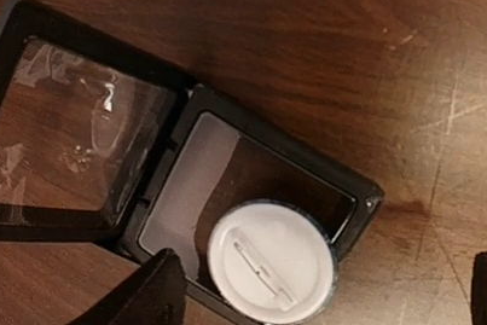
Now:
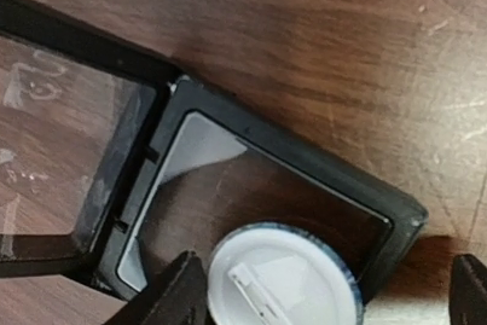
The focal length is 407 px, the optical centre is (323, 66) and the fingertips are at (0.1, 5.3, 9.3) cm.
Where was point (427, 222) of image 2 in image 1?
[387, 199]
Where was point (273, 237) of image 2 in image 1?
[267, 210]
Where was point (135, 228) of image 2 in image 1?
[156, 205]
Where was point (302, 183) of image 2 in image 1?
[290, 168]
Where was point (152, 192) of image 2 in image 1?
[171, 175]
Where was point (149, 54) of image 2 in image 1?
[174, 68]
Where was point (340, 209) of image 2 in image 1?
[319, 189]
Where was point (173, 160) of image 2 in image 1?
[188, 149]
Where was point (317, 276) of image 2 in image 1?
[302, 240]
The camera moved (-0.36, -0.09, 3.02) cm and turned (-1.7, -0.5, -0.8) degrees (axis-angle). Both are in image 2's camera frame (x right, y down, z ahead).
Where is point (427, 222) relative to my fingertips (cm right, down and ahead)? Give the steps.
Match in image 1: (387, 199)
Lens distortion: too large to triangulate
Depth by eye: about 10.0 cm
Right of the camera: about 2.7 cm
Down from the camera: about 4.1 cm
Offset = (right, down, depth) - fingertips = (2.7, 4.1, 10.0) - (0.1, 5.3, 9.3) = (2.6, -1.2, 0.7) cm
Between the fingers? maybe
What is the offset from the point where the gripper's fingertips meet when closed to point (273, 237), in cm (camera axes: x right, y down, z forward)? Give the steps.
Match in image 1: (267, 210)
Lens distortion: too large to triangulate
Depth by eye: about 8.8 cm
Right of the camera: about -1.2 cm
Down from the camera: about 4.0 cm
Offset = (right, down, depth) - fingertips = (-1.2, 4.0, 8.8) - (0.1, 5.3, 9.3) = (-1.3, -1.3, -0.5) cm
Between the fingers? maybe
